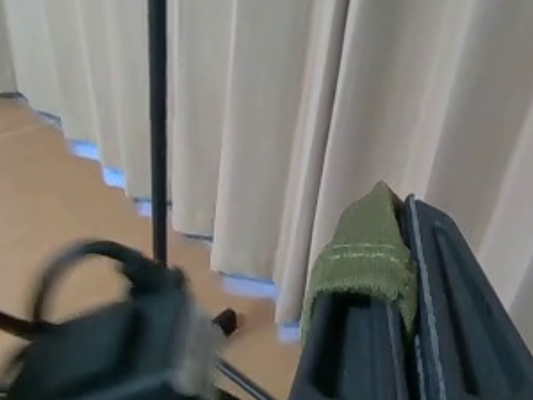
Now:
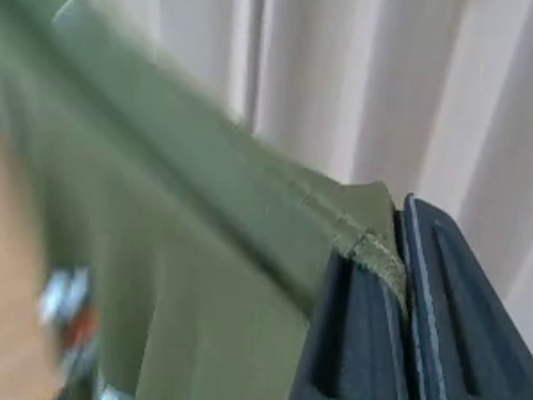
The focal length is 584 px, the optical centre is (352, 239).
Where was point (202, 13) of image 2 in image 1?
[282, 11]
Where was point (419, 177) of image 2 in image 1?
[501, 189]
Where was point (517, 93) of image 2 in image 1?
out of view
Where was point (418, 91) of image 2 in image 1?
[508, 98]
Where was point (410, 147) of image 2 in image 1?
[495, 157]
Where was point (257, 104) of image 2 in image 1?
[334, 106]
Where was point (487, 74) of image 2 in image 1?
out of view
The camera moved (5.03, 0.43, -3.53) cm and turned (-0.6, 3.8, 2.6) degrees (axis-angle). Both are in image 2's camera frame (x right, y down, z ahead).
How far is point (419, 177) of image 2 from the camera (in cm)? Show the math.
Match in image 1: (501, 189)
Lens distortion: small
Without the rotation = (501, 189) rotated by (0.6, -3.8, -2.6) degrees = (458, 178)
Parallax in x = 458 − 419 = 39 px
Pixels from centre = 458 − 352 = 106 px
Depth = (focal length × move right − pixels from centre × move ahead) ÷ parallax = (584 × 5.03 − 106 × (-3.53)) ÷ 39 = (2937.52 − (-374.18)) ÷ 39 = 3311.7 ÷ 39 = 84.9 cm
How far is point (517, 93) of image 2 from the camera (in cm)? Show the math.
Match in image 1: out of view, so can't triangulate
Depth ≈ 71.4 cm
